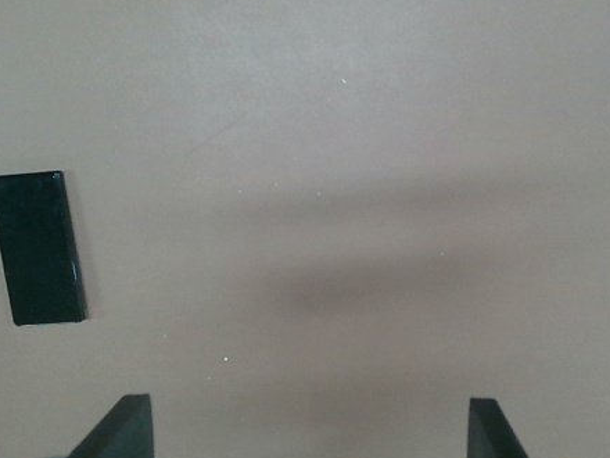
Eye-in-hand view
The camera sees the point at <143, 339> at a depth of 59 cm.
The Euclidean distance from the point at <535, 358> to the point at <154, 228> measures 43 cm.
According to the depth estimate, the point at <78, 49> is 53 cm from the camera.
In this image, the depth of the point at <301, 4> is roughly 51 cm.
